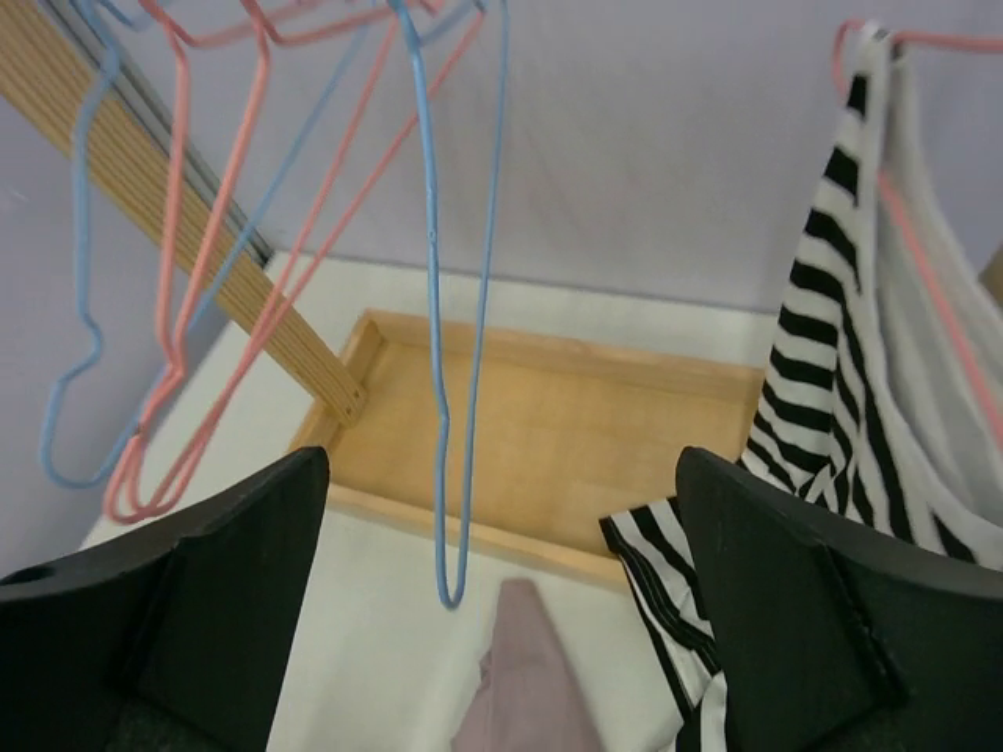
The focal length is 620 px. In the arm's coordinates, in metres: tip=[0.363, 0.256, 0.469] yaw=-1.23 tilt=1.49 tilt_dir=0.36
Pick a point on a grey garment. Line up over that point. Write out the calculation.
Grey garment: pixel (527, 708)
Spot straight below the gripper: (619, 710)
Offset right in the image ≈ -0.076 m
Offset up in the image ≈ 0.001 m
Image right, in the arm's axes = (cos(yaw), sin(yaw)) = (cos(-1.23), sin(-1.23)) = (0.334, -0.942)
Image up, in the arm's axes = (-sin(yaw), cos(yaw)) = (0.942, 0.334)
Move = offset right * image right + offset up * image up = -0.076 * (0.334, -0.942) + 0.001 * (0.942, 0.334) = (-0.024, 0.072) m
Target = tip + move = (0.363, 0.256) + (-0.024, 0.072) = (0.339, 0.328) m
Length of the move = sqrt((-0.024)^2 + 0.072^2) = 0.076 m
Lined up before moving (within 0.02 m)? 0.076 >= 0.02, so no
